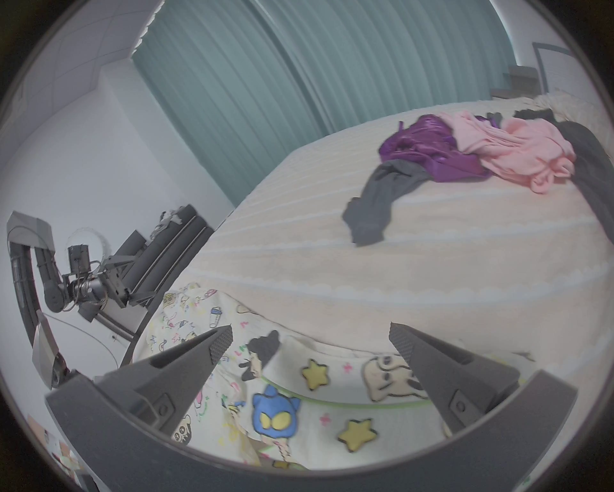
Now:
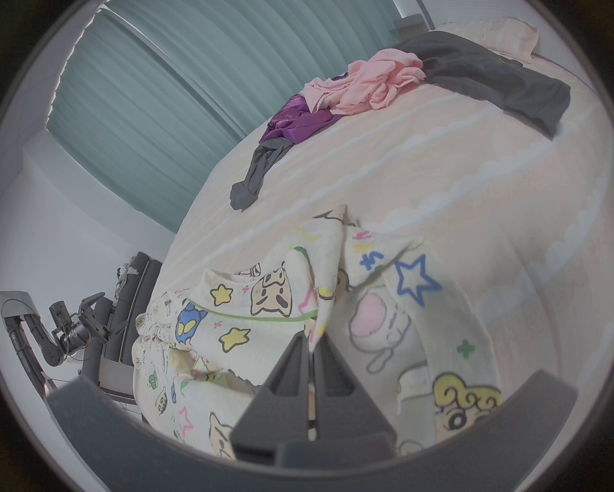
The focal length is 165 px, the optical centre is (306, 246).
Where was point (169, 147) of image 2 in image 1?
[251, 116]
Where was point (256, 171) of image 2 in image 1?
[380, 194]
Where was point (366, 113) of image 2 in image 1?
[523, 189]
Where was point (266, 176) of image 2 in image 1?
[396, 209]
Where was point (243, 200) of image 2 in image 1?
[369, 233]
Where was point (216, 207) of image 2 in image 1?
[302, 208]
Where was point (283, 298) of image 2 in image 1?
moved
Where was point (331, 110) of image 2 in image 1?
[482, 161]
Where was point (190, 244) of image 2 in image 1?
[258, 238]
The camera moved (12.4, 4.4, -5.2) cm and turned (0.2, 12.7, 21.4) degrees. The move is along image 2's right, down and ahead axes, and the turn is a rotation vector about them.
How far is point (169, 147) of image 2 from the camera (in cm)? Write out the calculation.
In image 1: (251, 116)
Lens distortion: too large to triangulate
Depth ≈ 112.2 cm
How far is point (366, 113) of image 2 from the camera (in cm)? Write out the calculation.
In image 1: (523, 189)
Lens distortion: too large to triangulate
Depth ≈ 22.5 cm
